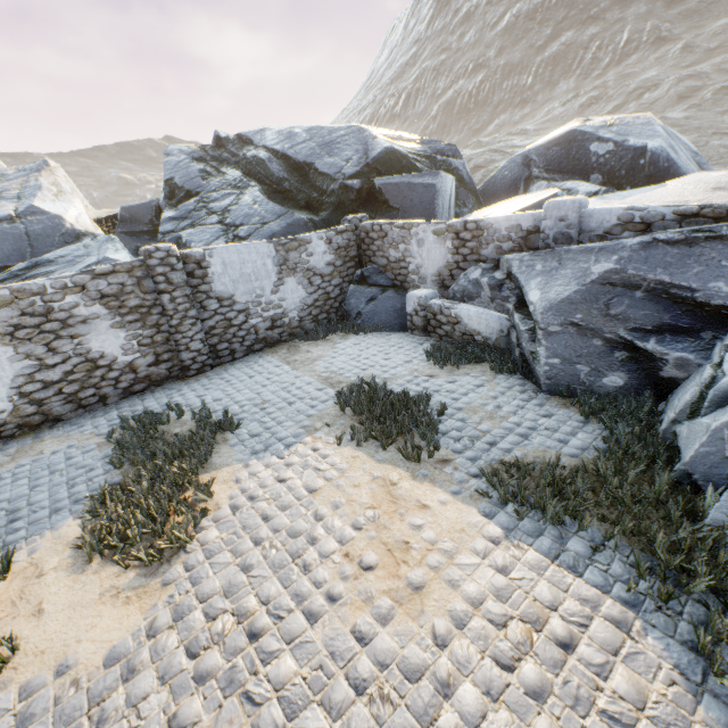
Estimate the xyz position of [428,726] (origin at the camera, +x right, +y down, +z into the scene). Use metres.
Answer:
(0.49, 2.76, 2.77)

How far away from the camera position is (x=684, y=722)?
2.63 metres

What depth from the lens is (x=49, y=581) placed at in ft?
14.1

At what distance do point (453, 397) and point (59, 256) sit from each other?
13.7 metres

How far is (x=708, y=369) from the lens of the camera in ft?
16.4

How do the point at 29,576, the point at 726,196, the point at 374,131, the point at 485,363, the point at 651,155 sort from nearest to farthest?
1. the point at 29,576
2. the point at 485,363
3. the point at 726,196
4. the point at 651,155
5. the point at 374,131

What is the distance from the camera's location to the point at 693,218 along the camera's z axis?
618 cm

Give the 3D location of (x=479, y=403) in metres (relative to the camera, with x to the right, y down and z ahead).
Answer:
(2.16, 0.73, 6.80)

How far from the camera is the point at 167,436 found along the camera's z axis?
274 inches

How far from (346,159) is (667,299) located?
12531 mm

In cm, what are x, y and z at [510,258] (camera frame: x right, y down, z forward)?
(322, -231, 801)

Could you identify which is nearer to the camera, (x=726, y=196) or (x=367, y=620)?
(x=367, y=620)

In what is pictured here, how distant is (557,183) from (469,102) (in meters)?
69.4

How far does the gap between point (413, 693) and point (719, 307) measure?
678cm

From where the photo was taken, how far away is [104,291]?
312 inches

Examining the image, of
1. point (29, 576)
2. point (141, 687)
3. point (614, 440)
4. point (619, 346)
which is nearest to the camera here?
point (141, 687)

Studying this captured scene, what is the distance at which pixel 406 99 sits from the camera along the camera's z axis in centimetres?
7788

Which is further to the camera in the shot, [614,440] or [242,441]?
[242,441]

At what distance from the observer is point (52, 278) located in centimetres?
737

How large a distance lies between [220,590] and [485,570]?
113 inches

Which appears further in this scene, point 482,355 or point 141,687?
point 482,355

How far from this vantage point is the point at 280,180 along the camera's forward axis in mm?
15234

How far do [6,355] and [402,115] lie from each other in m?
89.7
